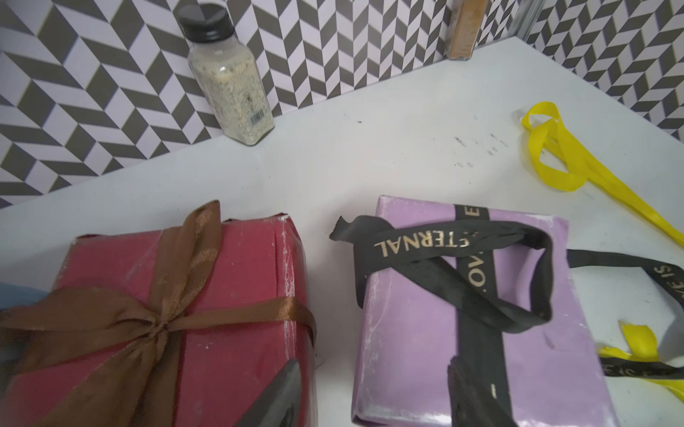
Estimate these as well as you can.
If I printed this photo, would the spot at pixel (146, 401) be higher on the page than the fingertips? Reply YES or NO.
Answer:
NO.
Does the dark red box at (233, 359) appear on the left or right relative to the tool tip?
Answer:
Pretty sure it's left.
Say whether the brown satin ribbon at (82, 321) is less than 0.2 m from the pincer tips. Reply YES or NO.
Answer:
YES
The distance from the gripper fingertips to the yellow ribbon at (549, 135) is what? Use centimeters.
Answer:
About 40.4 cm.
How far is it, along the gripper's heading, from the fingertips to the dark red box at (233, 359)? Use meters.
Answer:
Roughly 0.019 m ahead of the tips.
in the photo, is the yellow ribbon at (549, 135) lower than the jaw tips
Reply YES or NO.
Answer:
NO.
